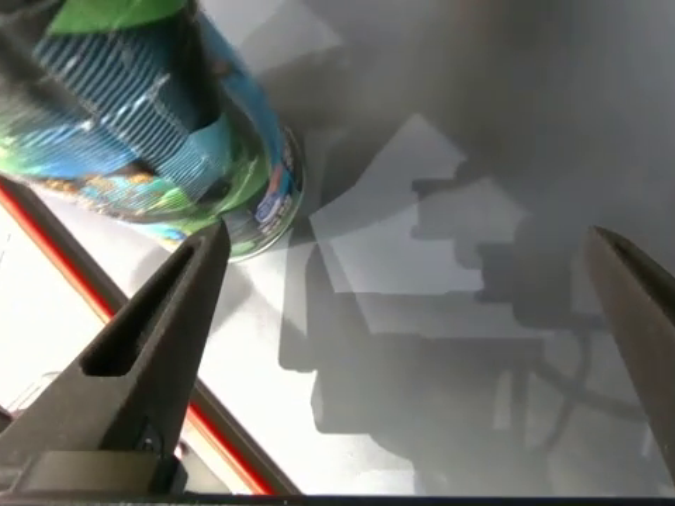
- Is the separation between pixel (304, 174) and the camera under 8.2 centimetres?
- no
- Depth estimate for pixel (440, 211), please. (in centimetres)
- 20.1 centimetres
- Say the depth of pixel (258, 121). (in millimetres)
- 127 millimetres
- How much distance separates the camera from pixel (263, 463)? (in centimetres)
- 18.4 centimetres
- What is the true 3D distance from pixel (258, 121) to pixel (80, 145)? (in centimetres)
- 5.6 centimetres
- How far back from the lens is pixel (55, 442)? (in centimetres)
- 6.8 centimetres
